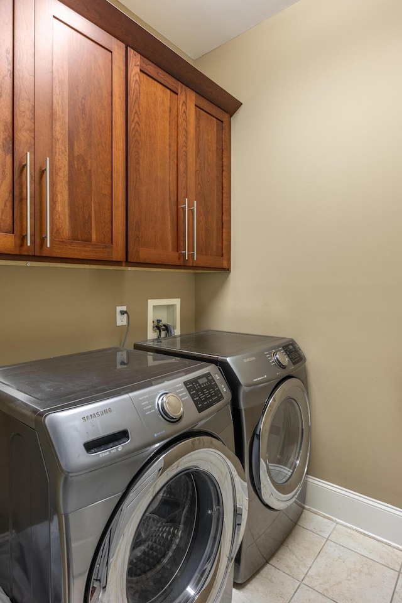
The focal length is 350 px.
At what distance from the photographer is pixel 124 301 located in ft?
6.49

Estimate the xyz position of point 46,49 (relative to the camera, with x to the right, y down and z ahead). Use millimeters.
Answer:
(-547, -888, 1234)

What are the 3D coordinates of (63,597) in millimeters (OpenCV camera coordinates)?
(-302, 652, 770)

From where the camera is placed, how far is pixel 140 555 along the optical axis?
105 cm

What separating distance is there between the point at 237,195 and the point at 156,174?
2.24 ft

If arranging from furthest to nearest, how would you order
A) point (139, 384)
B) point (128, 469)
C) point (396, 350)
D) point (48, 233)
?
1. point (396, 350)
2. point (48, 233)
3. point (139, 384)
4. point (128, 469)

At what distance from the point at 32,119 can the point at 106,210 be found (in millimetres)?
399

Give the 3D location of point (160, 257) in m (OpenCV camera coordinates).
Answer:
(-0.20, -0.21, 1.70)

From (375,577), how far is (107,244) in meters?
1.78

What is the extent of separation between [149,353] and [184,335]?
0.48 m

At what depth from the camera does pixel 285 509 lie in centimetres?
163

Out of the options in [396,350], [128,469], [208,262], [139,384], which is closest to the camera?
[128,469]

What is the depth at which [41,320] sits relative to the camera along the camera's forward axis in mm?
1597

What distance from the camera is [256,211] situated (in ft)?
6.91

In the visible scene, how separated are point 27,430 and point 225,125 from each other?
6.52 feet

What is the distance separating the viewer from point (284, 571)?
4.92 ft

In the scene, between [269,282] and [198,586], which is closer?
[198,586]

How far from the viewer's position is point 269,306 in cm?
208

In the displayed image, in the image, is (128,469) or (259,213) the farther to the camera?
(259,213)

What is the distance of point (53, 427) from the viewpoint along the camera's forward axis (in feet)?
2.58

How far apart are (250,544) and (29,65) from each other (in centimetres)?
197

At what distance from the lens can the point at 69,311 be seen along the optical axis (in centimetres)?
171

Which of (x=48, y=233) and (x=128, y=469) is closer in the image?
(x=128, y=469)
